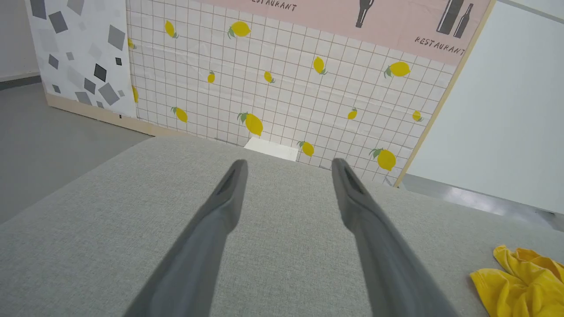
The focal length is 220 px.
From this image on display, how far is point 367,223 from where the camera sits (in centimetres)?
8.1

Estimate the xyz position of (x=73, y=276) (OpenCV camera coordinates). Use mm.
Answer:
(-190, 117, 186)

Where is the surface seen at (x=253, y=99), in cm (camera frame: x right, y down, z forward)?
(-11.5, -21.4, 90.9)

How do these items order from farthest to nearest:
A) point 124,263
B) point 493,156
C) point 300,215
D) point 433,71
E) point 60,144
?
point 493,156 > point 60,144 > point 433,71 > point 300,215 > point 124,263

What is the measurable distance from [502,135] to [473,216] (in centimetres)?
91.6

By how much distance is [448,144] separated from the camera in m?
1.040

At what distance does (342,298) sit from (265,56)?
80.7 cm

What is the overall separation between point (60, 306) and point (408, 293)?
25.9cm

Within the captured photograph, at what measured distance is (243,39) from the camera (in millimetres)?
811

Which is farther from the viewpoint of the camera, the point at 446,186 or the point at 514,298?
the point at 446,186

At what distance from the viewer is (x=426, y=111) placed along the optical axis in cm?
81.4

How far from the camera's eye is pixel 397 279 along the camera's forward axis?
6.1cm

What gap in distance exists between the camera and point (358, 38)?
0.750 metres

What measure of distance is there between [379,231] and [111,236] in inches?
10.83

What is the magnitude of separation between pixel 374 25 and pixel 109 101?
1.207 meters

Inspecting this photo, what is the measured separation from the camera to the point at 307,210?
0.315 m

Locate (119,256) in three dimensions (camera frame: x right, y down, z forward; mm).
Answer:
(-163, 108, 211)

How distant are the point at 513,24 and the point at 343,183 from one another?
122.9 cm

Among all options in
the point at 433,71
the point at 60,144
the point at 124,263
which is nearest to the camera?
the point at 124,263

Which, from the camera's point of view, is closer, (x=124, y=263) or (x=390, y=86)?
(x=124, y=263)

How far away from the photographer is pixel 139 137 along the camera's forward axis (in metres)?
1.047

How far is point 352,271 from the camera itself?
23.9cm
